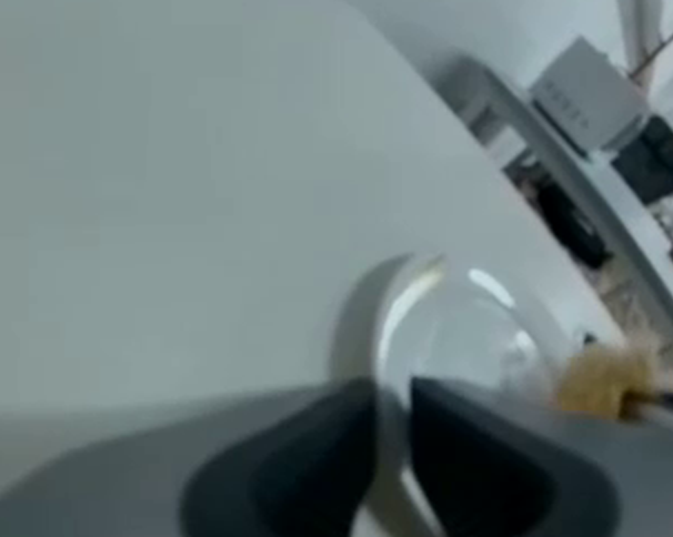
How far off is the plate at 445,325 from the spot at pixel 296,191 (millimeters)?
roughly 91 mm
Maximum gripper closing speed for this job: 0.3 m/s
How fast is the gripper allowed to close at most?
The gripper may close at no more than 0.3 m/s.
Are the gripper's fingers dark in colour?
Yes, they are.
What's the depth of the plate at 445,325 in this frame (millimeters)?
roughly 144 mm
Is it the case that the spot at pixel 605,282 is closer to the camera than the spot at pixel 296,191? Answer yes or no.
no
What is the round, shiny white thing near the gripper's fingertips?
It looks like a white plate or shallow dish.
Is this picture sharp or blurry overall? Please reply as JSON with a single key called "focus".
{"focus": "blurry"}
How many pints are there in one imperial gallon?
There are 8 pints in one imperial gallon.
